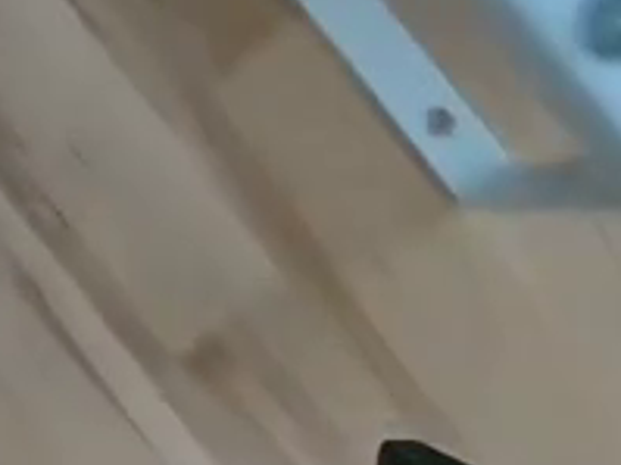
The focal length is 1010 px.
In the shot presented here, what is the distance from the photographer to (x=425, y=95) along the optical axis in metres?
0.260

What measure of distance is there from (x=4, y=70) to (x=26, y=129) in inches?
0.66

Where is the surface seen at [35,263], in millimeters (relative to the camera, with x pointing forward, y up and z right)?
(260, -8, -73)

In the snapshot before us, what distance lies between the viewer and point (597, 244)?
0.264 m

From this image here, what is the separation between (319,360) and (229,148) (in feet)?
0.193

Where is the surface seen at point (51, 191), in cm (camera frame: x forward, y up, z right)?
(26.0, 1.1, -6.8)

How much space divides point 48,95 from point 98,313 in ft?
0.193

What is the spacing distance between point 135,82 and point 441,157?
0.258ft

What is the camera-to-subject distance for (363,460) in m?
0.262

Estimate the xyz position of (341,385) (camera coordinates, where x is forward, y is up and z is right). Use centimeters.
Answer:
(26.2, -3.9, 0.7)

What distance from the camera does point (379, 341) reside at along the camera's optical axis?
0.262 m

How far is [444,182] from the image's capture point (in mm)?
262

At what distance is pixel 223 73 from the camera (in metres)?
0.261

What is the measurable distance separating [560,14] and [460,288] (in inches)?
5.69

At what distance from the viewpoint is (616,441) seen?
0.263 m

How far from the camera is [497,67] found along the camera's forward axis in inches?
10.33

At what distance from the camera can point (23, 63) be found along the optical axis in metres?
0.260

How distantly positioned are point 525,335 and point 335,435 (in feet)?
0.172
